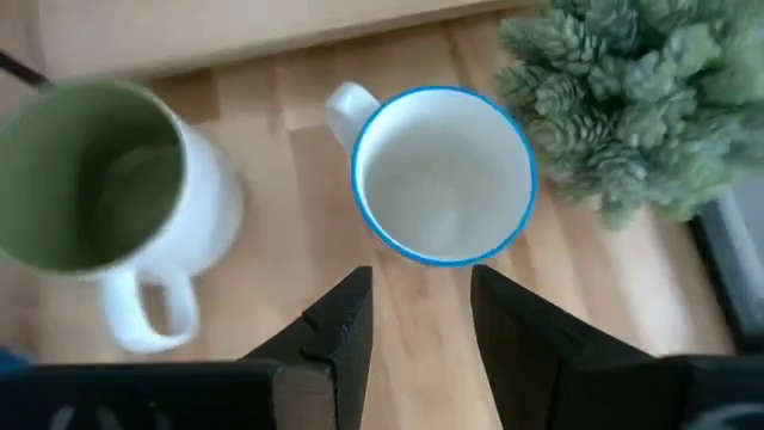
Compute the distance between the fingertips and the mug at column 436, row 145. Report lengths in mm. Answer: about 113 mm
